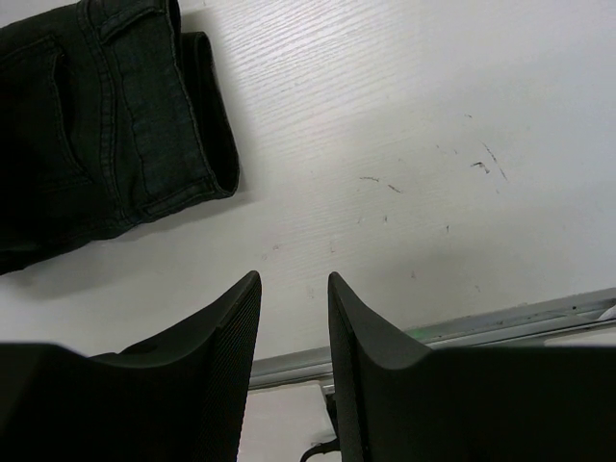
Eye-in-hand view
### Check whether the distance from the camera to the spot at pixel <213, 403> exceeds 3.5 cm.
Yep.

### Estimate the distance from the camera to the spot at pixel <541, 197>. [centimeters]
29.2

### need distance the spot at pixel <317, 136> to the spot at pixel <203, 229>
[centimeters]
13.3

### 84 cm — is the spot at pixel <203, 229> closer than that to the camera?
Yep.

